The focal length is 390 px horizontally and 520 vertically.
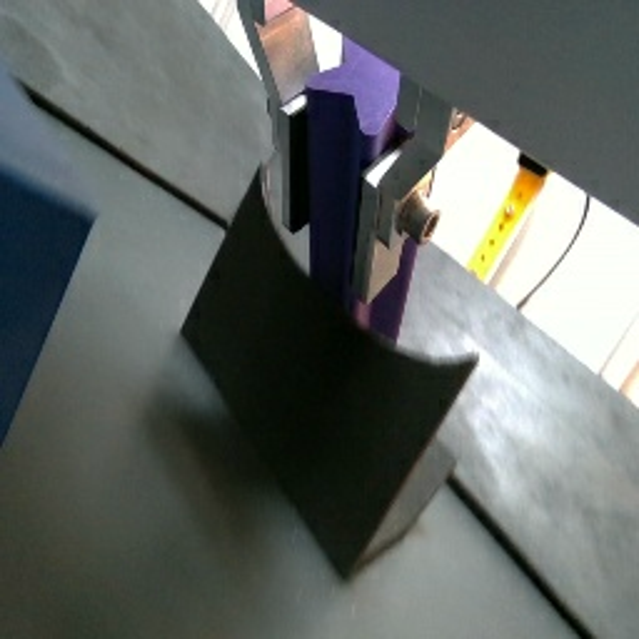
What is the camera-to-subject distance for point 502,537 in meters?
0.31

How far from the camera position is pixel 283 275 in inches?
6.71

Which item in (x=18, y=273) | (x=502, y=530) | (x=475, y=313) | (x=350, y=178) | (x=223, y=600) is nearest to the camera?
(x=18, y=273)

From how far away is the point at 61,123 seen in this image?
34.1 centimetres

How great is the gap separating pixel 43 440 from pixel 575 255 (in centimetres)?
67.8

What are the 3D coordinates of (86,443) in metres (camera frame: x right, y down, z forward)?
(-0.060, 0.024, 0.104)

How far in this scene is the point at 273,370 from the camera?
0.17 meters

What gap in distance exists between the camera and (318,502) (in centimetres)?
14.7

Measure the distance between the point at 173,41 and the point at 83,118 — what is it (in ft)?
0.50

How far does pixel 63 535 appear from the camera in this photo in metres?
0.08

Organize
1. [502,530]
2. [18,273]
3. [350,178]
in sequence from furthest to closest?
[502,530] > [350,178] > [18,273]

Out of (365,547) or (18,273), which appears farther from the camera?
(365,547)

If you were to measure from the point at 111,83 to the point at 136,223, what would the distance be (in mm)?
175

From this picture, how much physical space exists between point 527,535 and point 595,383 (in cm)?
16.8

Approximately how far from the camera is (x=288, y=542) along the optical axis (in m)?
0.13

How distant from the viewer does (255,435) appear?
0.544ft

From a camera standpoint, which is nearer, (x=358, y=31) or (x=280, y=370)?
(x=358, y=31)

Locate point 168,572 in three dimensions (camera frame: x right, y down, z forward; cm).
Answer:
(-3.4, 4.5, 9.2)

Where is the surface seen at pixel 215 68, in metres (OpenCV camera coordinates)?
(-0.126, -0.251, 0.511)

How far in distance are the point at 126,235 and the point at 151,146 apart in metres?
0.21

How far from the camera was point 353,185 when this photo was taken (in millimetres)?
120

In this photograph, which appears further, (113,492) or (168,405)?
(168,405)

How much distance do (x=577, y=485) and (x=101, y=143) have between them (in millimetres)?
493
